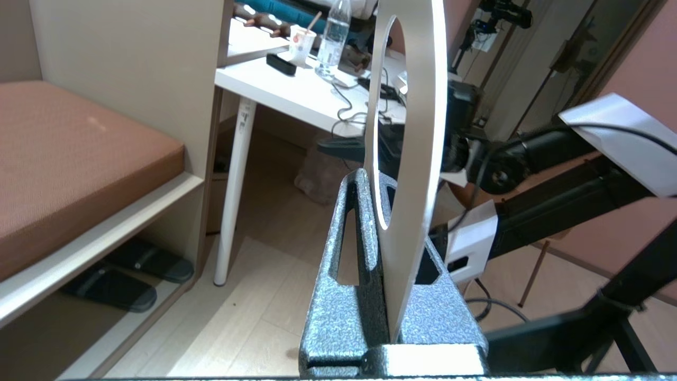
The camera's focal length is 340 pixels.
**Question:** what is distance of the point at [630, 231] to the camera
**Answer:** Somewhere near 73.5 in.

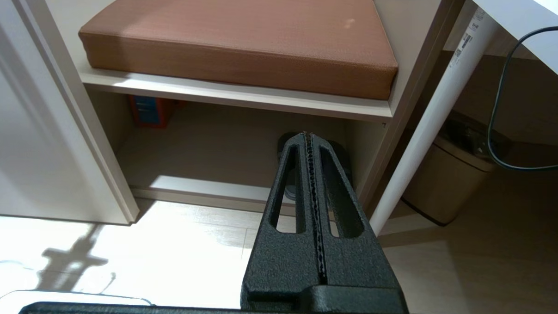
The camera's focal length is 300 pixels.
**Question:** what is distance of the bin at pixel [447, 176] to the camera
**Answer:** Somewhere near 33.0 in.

